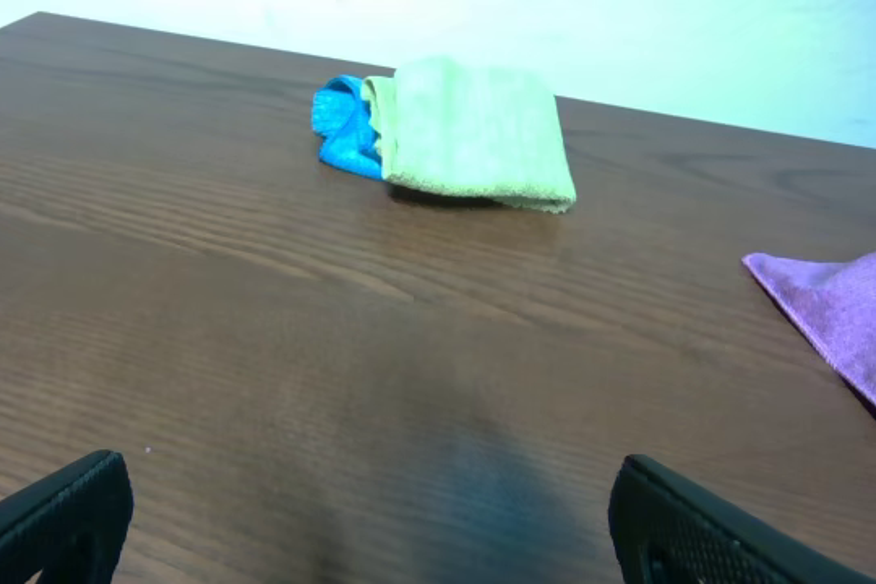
What side-to-side motion aligns the claw with the green cloth at pixel x=464, y=120? Round it.
Answer: 7 cm right.
The gripper tips — how far from the blue cloth at pixel x=349, y=153? Round it.
Answer: 35 cm.
60 cm forward along the gripper axis — would that still leave it short of the green cloth at pixel x=464, y=120?
Answer: No.
